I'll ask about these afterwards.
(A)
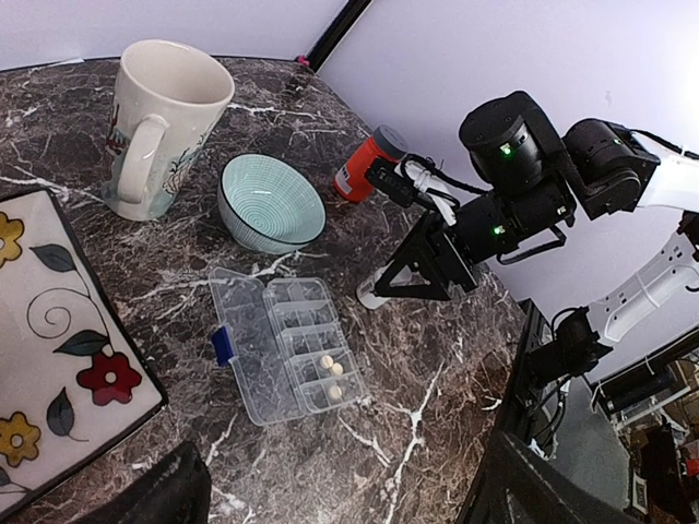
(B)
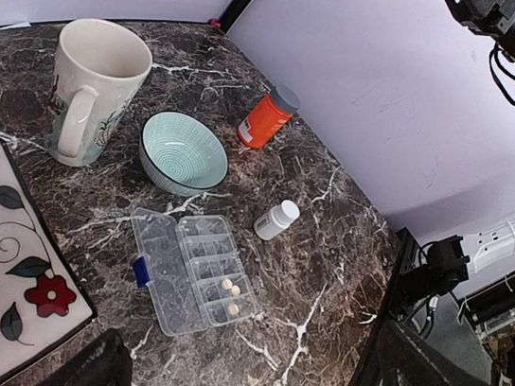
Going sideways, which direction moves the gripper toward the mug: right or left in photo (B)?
Left
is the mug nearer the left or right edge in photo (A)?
Left
